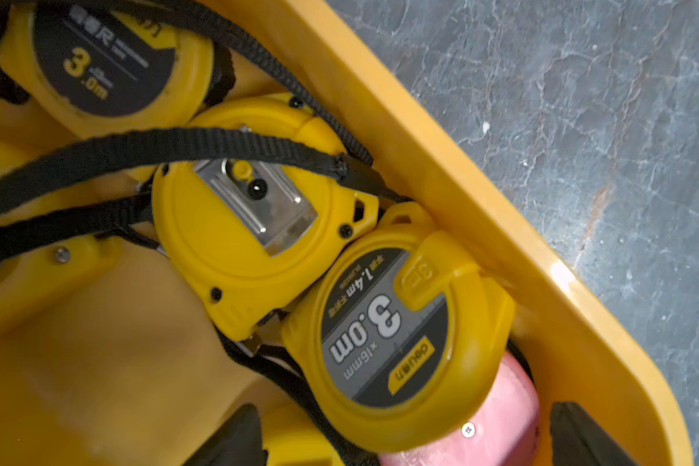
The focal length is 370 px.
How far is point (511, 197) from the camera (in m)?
0.149
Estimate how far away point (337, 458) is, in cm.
12.3
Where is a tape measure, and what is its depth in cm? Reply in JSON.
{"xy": [395, 335], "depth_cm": 9.9}
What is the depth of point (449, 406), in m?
0.094
